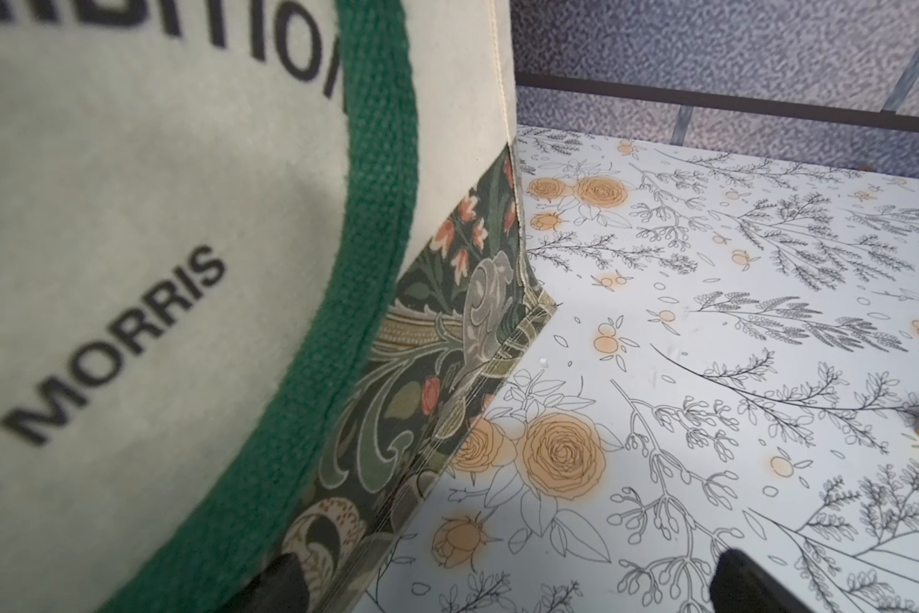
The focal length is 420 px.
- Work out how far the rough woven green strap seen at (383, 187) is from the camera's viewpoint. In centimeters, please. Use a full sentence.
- The camera is separated from the rough woven green strap seen at (383, 187) by 9.5 cm.
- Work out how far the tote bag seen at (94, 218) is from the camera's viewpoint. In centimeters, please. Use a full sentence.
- The camera is separated from the tote bag seen at (94, 218) by 5.5 cm.
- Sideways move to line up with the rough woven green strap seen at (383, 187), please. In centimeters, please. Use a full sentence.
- In the left-right direction, the rough woven green strap seen at (383, 187) is displaced from the claw by 2.7 cm left.
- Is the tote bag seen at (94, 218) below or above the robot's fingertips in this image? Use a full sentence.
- In the image, the tote bag seen at (94, 218) is above the robot's fingertips.
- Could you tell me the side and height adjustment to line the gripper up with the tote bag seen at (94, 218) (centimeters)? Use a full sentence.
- In the plane normal to the approach direction, the tool must move to align with the tote bag seen at (94, 218) by 5.4 cm left and 7.6 cm up.
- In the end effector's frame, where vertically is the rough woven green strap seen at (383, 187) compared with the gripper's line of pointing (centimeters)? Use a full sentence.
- In the eye-in-hand camera, the up/down gap between the gripper's aim and the rough woven green strap seen at (383, 187) is 7.2 cm up.
